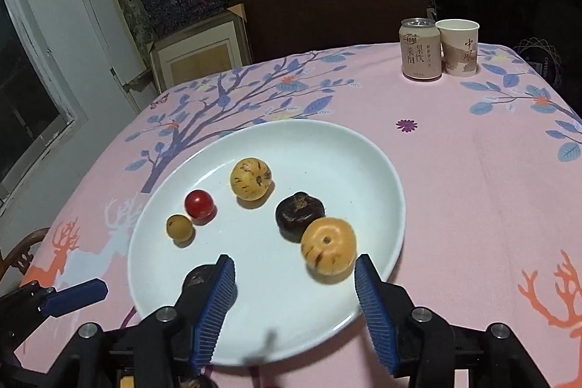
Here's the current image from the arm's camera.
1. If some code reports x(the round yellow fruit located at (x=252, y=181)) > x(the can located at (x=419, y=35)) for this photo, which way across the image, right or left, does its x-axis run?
left
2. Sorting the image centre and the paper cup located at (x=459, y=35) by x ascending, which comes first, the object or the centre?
the centre
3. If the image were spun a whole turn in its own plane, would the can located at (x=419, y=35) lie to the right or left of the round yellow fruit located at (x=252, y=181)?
right
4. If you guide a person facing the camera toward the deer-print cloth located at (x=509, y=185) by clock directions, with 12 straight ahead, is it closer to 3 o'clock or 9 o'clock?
9 o'clock
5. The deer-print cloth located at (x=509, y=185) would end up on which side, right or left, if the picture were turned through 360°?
right
